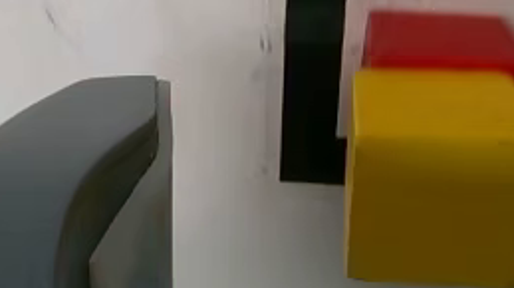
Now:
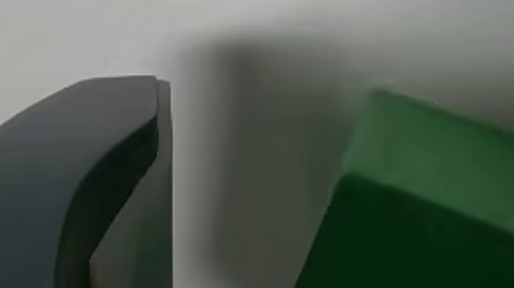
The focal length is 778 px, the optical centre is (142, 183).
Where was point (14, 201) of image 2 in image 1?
on the gripper
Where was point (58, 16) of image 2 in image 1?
out of view
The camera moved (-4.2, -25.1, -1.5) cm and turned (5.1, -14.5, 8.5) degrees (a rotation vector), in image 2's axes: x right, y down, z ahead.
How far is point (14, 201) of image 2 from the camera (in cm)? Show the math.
Match in image 1: it moves with the camera, so can't triangulate
Depth by eye ≈ 9.2 cm
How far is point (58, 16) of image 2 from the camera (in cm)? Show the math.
Match in image 1: out of view, so can't triangulate
Depth by eye ≈ 16.7 cm
